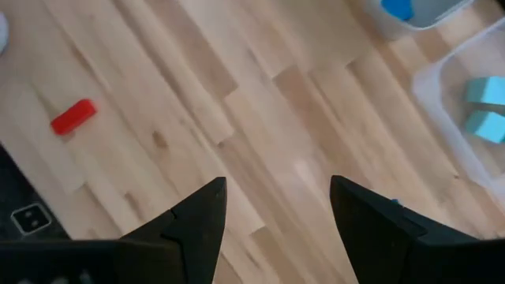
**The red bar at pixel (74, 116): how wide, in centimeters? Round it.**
The red bar at pixel (74, 116): about 3 centimeters.

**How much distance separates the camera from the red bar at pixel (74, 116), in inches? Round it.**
Depth: 16 inches.

